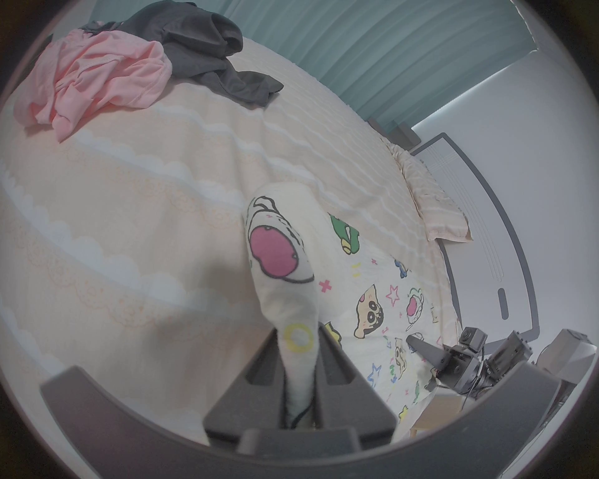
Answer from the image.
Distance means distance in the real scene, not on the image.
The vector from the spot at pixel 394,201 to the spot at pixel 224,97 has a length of 0.449 meters.
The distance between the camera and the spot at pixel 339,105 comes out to 0.616 meters.
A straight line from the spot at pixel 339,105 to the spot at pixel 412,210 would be 0.580 meters long.
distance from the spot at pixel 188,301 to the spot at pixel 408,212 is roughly 0.608 meters
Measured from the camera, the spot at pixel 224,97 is 0.163 meters away.
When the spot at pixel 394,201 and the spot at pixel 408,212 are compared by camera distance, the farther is the spot at pixel 408,212.
